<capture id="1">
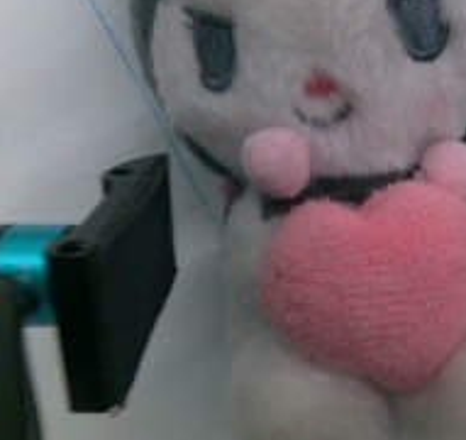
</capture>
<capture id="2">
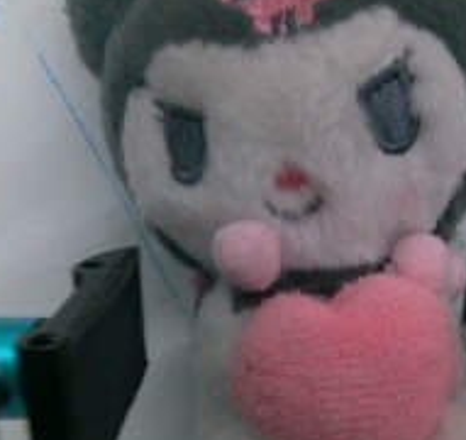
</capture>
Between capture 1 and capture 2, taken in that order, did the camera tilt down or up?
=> Up.
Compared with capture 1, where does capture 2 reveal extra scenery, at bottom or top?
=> Top.
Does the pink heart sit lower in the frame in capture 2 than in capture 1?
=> Yes.
